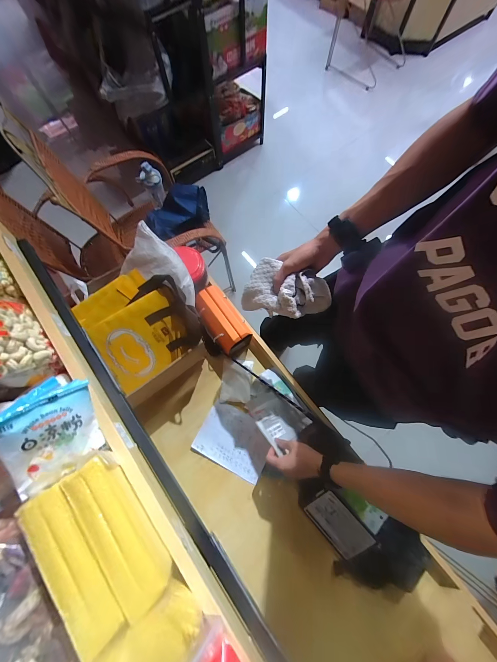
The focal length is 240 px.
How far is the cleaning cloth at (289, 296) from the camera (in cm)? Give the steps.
Edges: (246, 284), (331, 304)
Real size ≈ 18.4 cm
Size in pixels = √((331 - 246)² + (304 - 284)²) = 87 px
Distance from the camera = focal length × real size / size in pixels = 240 × 18.4 / 87 = 50.8 cm
